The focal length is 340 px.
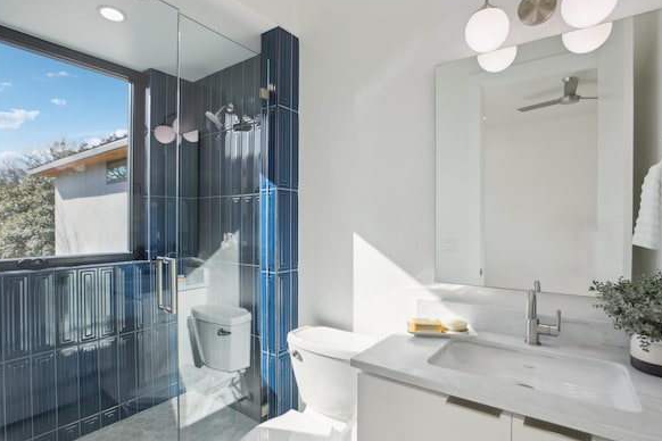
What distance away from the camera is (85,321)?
1.76 meters

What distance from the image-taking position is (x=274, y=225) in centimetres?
195

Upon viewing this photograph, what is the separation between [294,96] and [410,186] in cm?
92

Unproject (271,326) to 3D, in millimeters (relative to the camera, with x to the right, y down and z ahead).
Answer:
(-339, 606, 1936)

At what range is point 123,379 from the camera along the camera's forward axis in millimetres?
1840

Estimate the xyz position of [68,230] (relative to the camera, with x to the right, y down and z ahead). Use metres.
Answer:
(-1.25, 0.05, 1.64)

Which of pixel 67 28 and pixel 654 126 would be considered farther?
pixel 67 28

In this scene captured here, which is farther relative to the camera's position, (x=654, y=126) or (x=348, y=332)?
(x=348, y=332)

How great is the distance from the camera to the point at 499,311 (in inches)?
54.0

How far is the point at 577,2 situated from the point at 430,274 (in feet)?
3.68

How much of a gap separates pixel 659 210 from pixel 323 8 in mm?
1790

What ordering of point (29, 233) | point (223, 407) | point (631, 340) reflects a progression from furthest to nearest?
point (223, 407), point (29, 233), point (631, 340)

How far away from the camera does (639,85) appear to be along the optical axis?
1.16m

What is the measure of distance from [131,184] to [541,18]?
1921mm

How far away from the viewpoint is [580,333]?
1.23 meters

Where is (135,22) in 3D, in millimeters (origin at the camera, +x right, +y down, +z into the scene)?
(-911, -925, 1631)

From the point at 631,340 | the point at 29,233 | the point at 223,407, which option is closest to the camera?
the point at 631,340

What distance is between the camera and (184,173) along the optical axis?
1719 mm

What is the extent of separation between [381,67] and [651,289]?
4.52 feet

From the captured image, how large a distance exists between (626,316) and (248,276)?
162 centimetres

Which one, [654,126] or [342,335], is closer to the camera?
[654,126]

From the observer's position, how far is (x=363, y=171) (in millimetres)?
1770

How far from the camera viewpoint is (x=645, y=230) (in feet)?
3.67
